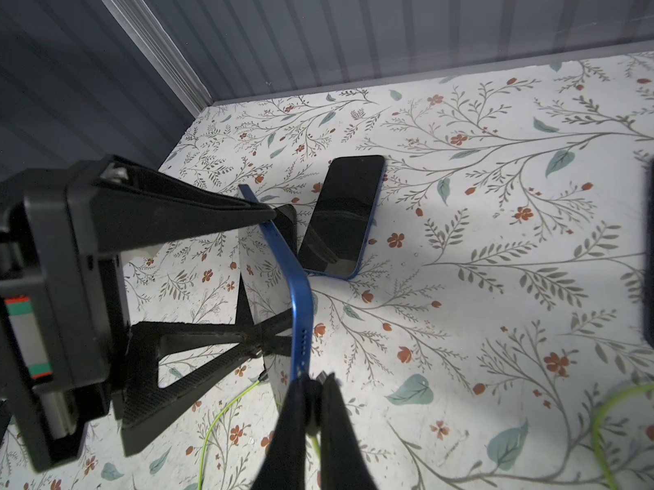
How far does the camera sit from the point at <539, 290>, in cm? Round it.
Roughly 21 centimeters from the viewpoint.
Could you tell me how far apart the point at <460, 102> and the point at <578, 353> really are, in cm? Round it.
Somewhere around 27 centimeters.
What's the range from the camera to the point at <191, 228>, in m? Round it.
About 0.10 meters from the camera.
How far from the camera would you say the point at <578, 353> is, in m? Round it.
0.19 meters.
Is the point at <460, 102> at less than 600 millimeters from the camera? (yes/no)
Yes
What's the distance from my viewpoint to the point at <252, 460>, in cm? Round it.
Depth: 22 centimeters.
